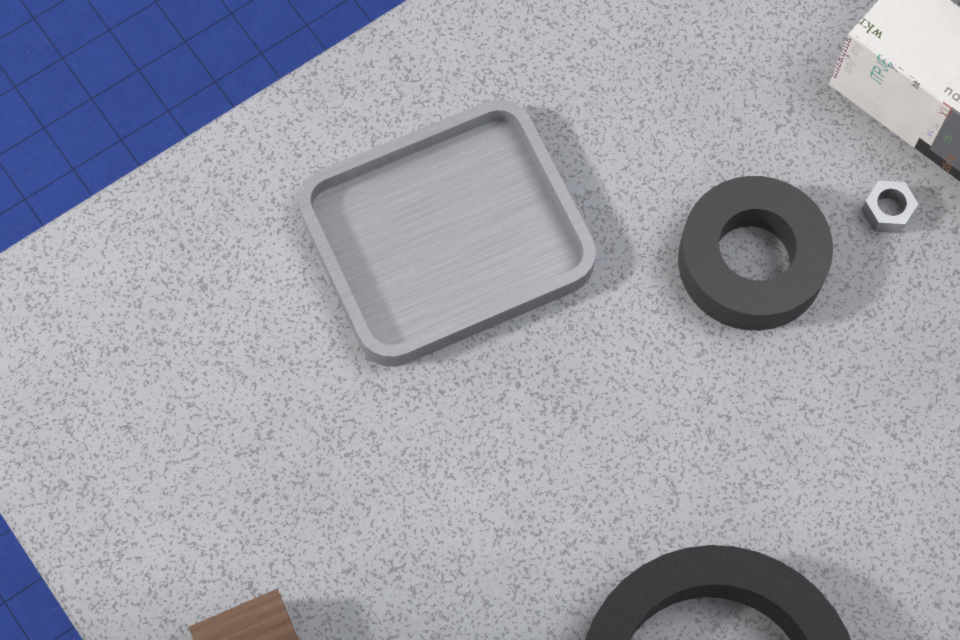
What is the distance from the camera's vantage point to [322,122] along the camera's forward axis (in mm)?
851

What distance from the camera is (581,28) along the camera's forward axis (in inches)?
34.18

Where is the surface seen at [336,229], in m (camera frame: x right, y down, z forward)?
(-0.060, -0.038, 0.831)

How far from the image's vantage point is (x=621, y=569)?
78.5 cm

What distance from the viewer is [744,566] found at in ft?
2.50

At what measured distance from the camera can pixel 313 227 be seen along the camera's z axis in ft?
2.69

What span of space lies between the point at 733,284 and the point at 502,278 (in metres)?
0.10

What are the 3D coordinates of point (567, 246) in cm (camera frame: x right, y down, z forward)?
(3.7, -3.1, 82.9)

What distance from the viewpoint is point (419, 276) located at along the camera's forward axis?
0.82 metres

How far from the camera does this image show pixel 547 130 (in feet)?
2.79

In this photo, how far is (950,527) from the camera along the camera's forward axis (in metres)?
0.79

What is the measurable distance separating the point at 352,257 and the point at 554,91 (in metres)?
0.12

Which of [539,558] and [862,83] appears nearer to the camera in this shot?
[539,558]

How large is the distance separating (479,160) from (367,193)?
0.164 ft

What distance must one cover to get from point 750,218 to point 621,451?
0.11 m

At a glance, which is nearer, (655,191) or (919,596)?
(919,596)

